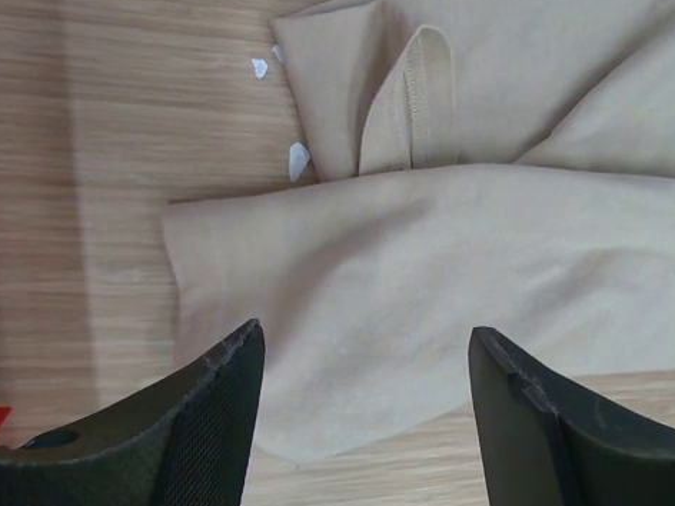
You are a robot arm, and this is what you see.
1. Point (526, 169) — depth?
25.0 centimeters.
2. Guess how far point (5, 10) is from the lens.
21.8 centimeters.
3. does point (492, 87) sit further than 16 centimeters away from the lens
Yes.
